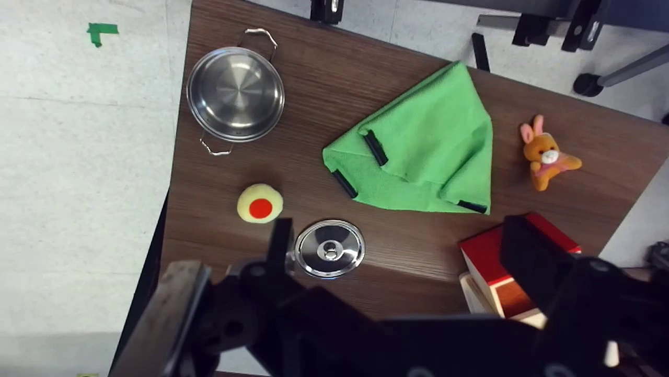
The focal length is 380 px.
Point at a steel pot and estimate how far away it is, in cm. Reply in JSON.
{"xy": [235, 85], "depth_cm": 41.3}
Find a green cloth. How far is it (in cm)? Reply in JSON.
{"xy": [430, 127], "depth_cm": 45.7}
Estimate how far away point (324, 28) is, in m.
0.407
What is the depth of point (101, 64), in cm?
103.0
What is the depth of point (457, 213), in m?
0.528
